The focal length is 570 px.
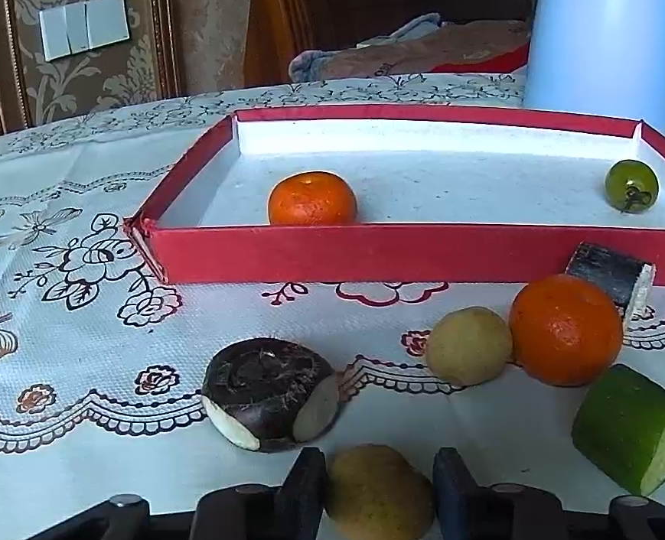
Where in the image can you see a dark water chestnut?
(268,393)

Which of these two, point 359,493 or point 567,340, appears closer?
point 359,493

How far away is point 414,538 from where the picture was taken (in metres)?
0.133

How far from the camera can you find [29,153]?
1.682 ft

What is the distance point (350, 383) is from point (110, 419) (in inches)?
3.53

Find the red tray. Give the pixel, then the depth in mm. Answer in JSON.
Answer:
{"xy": [461, 262], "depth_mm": 252}

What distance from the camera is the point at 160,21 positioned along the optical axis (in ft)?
3.292

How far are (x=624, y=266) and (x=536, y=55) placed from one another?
32.7cm

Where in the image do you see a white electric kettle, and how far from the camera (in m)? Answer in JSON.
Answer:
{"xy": [614, 7], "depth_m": 0.399}

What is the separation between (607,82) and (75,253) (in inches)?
16.59

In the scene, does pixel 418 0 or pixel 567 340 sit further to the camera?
pixel 418 0

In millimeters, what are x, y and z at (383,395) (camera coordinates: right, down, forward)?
(18, 45, 200)

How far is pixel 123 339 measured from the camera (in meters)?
0.235

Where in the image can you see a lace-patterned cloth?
(1, 289)

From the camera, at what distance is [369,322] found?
0.239 meters

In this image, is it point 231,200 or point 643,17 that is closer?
point 231,200

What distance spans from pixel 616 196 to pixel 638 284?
128mm

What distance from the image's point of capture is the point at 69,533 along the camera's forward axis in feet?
0.272

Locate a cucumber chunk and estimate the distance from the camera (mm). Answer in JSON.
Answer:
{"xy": [628, 430], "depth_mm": 146}

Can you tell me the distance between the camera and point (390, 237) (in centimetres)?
24.6

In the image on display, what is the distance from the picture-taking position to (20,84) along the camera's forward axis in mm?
803

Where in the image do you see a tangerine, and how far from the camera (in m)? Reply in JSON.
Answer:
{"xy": [312, 199], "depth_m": 0.278}

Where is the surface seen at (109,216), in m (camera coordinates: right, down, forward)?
(-0.144, -0.037, 0.350)
